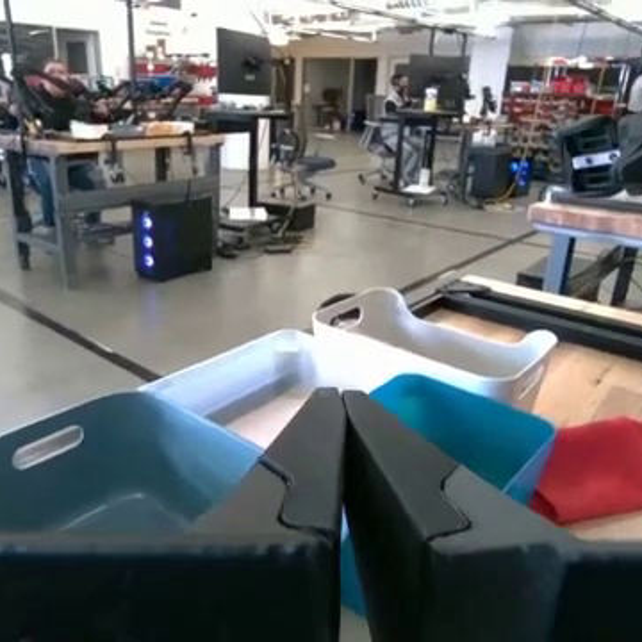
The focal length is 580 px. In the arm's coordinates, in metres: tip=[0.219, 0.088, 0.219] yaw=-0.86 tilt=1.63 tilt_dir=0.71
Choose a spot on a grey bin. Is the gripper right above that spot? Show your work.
Grey bin: pixel (123, 466)
Where the gripper would land: below the image
Error right in the image ~ -0.111 m
Error up in the image ~ 0.262 m
Image right, in the arm's axes = (cos(yaw), sin(yaw)) = (cos(-0.86), sin(-0.86)) = (0.652, -0.758)
Image up, in the arm's axes = (-sin(yaw), cos(yaw)) = (0.758, 0.652)
Move = error right * image right + error up * image up = -0.111 * (0.652, -0.758) + 0.262 * (0.758, 0.652) = (0.126, 0.255) m
New position = tip + move = (0.219, 0.088) + (0.126, 0.255) = (0.345, 0.343) m
Length of the move = sqrt(0.126**2 + 0.255**2) = 0.284 m
Lined up (within 0.02 m)? 0.284 >= 0.02, so no
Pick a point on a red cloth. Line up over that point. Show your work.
Red cloth: pixel (614, 473)
Where the gripper would land: below the image
Error right in the image ~ 0.265 m
Error up in the image ~ 0.303 m
Image right, in the arm's axes = (cos(yaw), sin(yaw)) = (cos(-0.86), sin(-0.86)) = (0.652, -0.758)
Image up, in the arm's axes = (-sin(yaw), cos(yaw)) = (0.758, 0.652)
Move = error right * image right + error up * image up = 0.265 * (0.652, -0.758) + 0.303 * (0.758, 0.652) = (0.402, -0.003) m
New position = tip + move = (0.219, 0.088) + (0.402, -0.003) = (0.621, 0.085) m
Length of the move = sqrt(0.402**2 + (-0.003)**2) = 0.402 m
Lined up before moving (within 0.02 m)? 0.402 >= 0.02, so no
